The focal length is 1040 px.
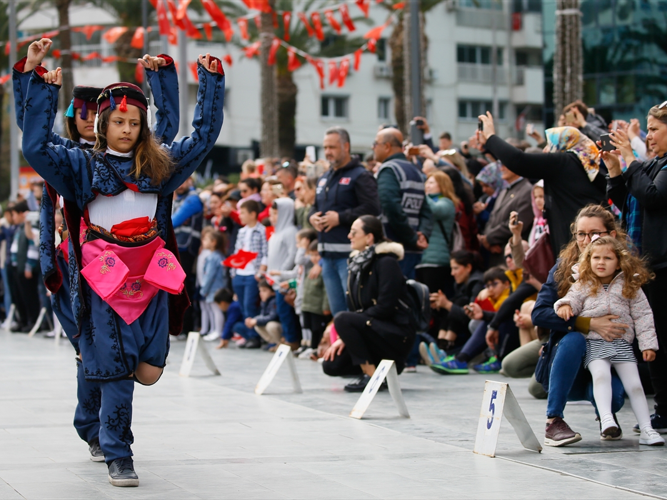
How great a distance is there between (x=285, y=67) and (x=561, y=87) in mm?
22150

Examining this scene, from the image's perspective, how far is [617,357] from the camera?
6448 millimetres

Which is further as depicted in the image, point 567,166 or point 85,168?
point 567,166

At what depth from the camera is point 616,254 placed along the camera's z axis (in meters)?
6.49

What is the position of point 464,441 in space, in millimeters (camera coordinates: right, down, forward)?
(825, 1210, 6562)

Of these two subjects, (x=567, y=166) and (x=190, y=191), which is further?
(x=190, y=191)

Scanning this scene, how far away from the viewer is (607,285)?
6.59 metres

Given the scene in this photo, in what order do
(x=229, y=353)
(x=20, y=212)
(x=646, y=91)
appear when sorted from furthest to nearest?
(x=646, y=91), (x=20, y=212), (x=229, y=353)

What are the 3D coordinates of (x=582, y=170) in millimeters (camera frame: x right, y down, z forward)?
(1900, -604, 7927)

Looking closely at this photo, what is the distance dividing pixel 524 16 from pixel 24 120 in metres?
55.0

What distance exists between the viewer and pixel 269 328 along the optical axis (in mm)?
12649

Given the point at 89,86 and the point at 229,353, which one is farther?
the point at 229,353

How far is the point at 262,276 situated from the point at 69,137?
22.0 feet

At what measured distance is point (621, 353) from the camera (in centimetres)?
646

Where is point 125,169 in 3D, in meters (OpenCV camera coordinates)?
(-1.08, -0.42, 5.44)

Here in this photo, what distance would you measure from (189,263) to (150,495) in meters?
9.49

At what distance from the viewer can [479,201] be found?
40.4ft

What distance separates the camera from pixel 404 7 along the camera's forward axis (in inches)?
903

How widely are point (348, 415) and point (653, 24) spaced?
3175 centimetres

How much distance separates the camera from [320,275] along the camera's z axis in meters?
11.6

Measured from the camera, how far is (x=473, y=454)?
240 inches

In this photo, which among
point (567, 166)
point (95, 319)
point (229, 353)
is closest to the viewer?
point (95, 319)

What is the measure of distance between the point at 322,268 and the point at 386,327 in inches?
82.4
